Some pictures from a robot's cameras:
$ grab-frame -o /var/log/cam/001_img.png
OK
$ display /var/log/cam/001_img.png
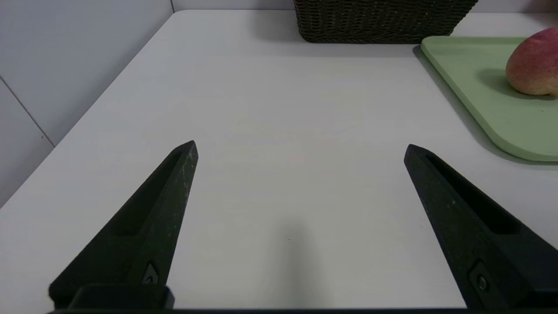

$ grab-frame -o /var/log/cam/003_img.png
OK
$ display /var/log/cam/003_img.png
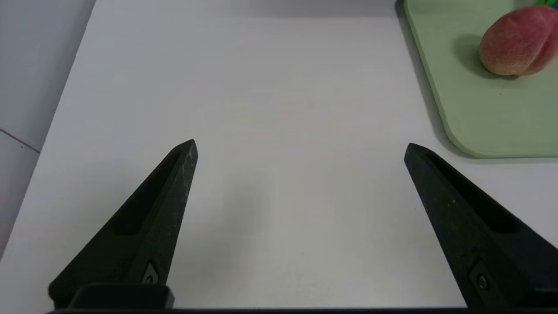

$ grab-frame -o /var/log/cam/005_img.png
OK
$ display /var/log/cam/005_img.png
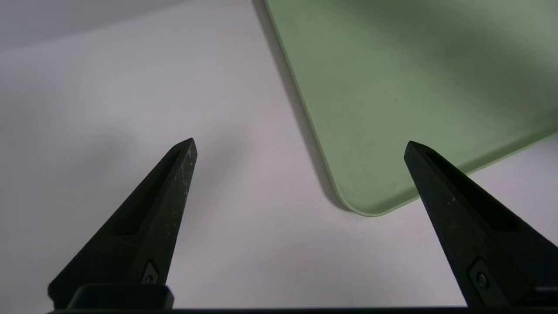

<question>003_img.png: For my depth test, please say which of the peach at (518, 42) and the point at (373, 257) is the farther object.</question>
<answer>peach at (518, 42)</answer>
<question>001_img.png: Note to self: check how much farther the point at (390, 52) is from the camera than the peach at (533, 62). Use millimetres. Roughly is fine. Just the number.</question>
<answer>114</answer>
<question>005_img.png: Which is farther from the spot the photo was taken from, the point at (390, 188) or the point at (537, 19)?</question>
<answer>point at (537, 19)</answer>
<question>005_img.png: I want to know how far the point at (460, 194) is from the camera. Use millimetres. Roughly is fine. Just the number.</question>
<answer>89</answer>
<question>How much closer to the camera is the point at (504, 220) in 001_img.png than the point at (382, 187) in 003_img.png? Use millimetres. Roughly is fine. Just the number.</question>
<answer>192</answer>
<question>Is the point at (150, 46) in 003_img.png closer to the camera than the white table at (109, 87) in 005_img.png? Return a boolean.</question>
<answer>false</answer>
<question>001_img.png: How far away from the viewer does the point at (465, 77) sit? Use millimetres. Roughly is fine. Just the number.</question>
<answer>354</answer>
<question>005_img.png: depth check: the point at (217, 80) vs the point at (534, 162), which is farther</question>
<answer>point at (534, 162)</answer>
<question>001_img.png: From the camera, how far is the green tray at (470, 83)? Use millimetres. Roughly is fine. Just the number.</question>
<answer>344</answer>
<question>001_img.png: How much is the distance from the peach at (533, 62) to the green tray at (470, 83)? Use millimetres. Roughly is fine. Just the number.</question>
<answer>59</answer>
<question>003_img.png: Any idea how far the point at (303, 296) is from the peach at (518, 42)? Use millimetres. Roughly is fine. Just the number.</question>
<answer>337</answer>
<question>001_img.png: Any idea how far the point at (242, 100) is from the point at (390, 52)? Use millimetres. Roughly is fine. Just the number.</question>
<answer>243</answer>
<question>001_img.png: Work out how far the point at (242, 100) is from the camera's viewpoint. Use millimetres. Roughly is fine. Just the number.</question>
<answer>325</answer>
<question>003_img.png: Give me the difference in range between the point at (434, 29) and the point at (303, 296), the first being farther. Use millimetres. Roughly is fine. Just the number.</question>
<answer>137</answer>
